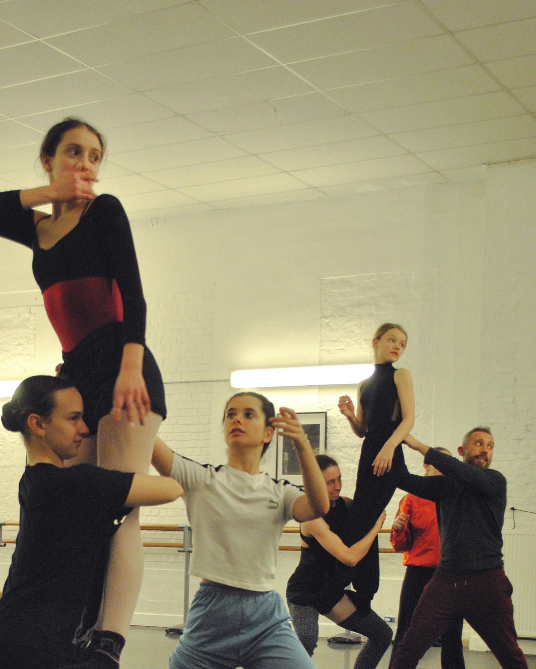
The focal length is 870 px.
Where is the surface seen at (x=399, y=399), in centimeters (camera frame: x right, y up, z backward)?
(82, -40, -543)

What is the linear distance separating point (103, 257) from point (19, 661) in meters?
1.09

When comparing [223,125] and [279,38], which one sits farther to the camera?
[223,125]

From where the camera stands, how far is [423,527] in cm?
693

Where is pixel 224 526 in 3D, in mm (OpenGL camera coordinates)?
(-162, -718, -3250)

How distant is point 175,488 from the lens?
2.46m

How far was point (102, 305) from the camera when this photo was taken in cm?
240

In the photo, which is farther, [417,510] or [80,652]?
[417,510]

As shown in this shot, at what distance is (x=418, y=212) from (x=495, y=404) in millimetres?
2200

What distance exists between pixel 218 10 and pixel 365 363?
14.1 feet

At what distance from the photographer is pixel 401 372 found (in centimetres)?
545

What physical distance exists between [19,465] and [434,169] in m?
6.11

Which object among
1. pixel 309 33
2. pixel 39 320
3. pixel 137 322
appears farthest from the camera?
pixel 39 320

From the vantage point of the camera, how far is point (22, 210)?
246 cm

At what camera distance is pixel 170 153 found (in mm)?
8438

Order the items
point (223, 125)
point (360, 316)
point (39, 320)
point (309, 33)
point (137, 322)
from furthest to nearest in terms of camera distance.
point (39, 320), point (360, 316), point (223, 125), point (309, 33), point (137, 322)

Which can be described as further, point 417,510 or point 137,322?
point 417,510

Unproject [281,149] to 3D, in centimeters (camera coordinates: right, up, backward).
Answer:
(13, 176, -829)

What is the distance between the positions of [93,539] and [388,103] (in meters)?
5.66

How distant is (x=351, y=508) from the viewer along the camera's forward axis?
5266mm

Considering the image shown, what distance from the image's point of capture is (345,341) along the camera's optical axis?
9.24 meters

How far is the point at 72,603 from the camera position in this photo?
7.61ft

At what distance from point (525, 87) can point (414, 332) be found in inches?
110
